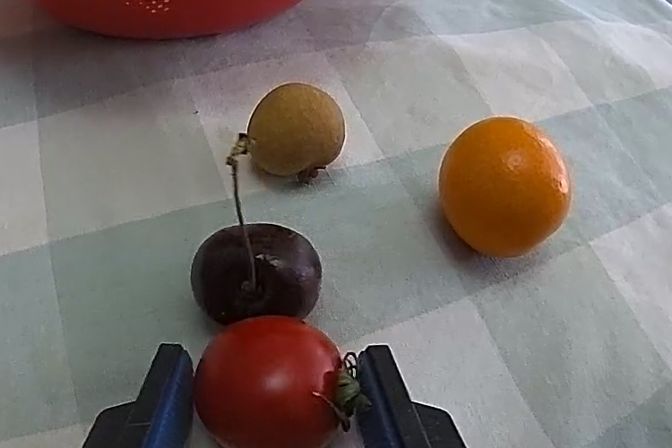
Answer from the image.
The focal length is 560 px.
If the robot collected items in top-down order as shown in the photo, which of the red tomato near x=270, y=391 or the dark cherry near x=255, y=274 would be collected earlier?
the dark cherry
Would a robot that believes the orange near x=504, y=185 is further right than the dark cherry near x=255, y=274 in this view be mistaken?
no
Is this statement false or true: the orange near x=504, y=185 is not to the right of the red tomato near x=270, y=391?
false
Comparing closeness to the camera, which of these claims is accurate: the brown kiwi-like fruit near x=296, y=127 is nearer or the red tomato near x=270, y=391 is nearer?
the red tomato is nearer
